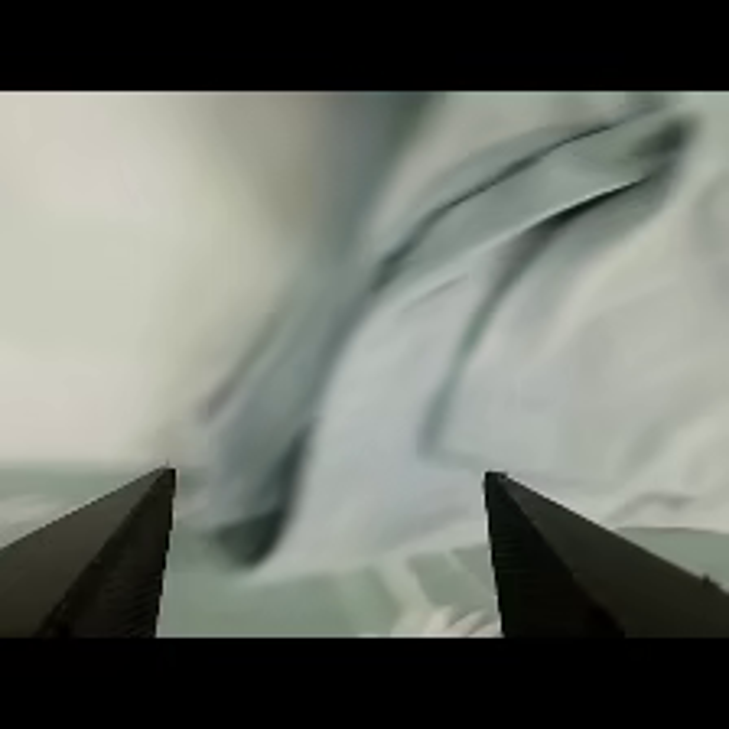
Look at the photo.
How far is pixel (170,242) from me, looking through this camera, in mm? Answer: 195 mm
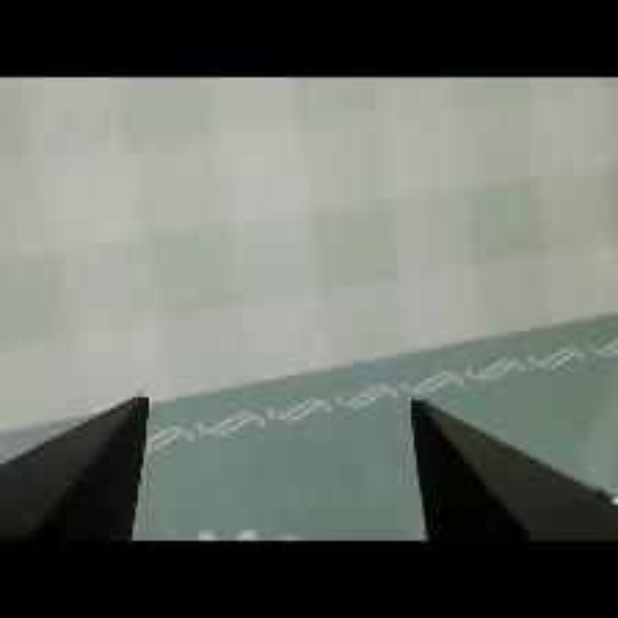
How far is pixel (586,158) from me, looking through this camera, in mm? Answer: 334 mm
